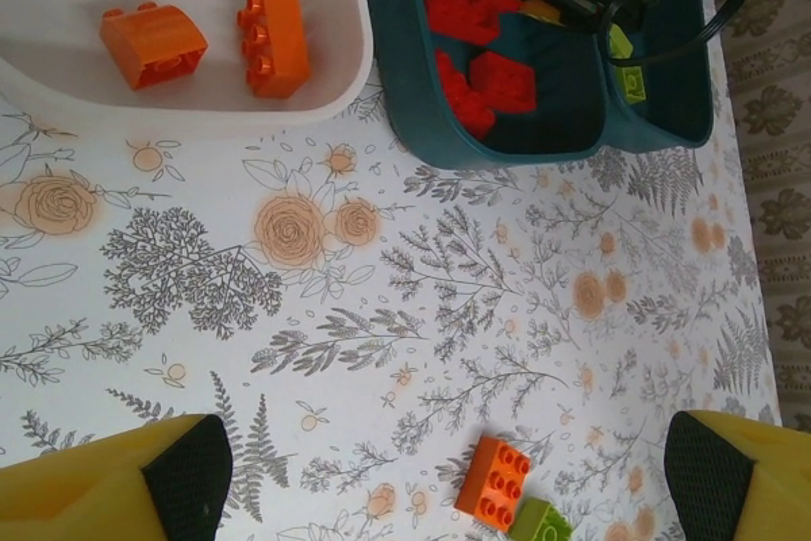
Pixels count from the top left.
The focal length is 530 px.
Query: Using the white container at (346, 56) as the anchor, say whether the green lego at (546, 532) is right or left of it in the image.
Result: right
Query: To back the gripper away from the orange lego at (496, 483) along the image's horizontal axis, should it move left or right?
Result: left
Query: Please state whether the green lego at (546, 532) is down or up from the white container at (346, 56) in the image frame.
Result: down
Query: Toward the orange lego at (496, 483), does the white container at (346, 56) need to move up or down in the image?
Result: down
